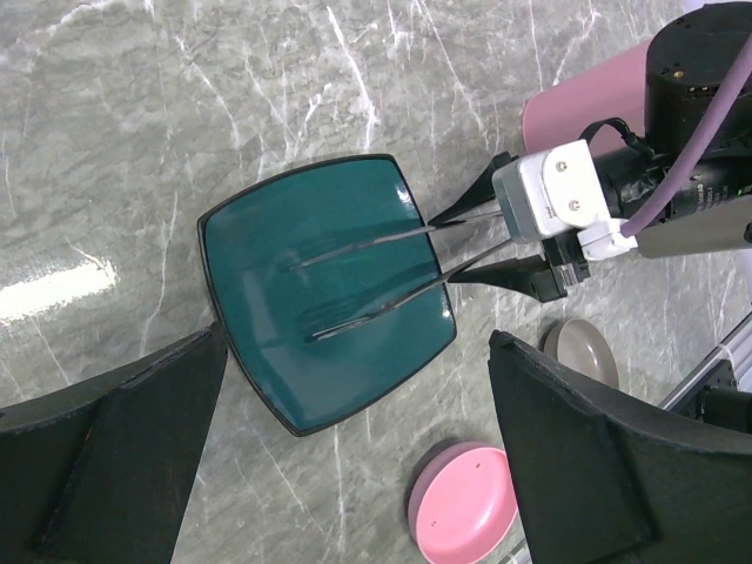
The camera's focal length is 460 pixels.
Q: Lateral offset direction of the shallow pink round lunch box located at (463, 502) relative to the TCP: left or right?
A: Right.
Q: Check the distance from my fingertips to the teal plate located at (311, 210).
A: 21.2 centimeters.
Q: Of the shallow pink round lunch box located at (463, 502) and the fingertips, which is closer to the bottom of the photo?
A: The shallow pink round lunch box located at (463, 502).
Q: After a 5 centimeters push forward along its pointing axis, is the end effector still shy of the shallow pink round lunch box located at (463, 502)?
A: No.
